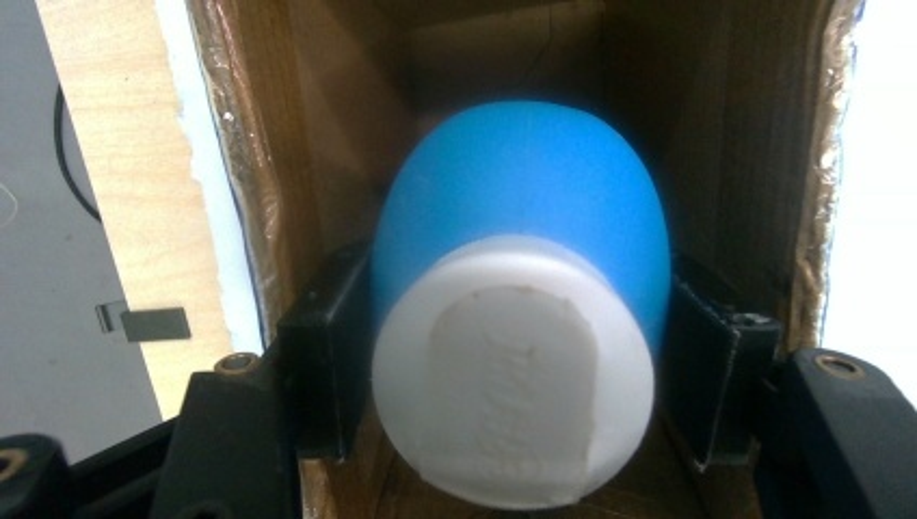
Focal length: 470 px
Question: teleop here, will the white cap fit between the pads at 20 mm open? (Y/N)
Answer: N

Question: Depth estimate for the white cap, please. Tell me briefly.
Answer: 67 mm, roughly.

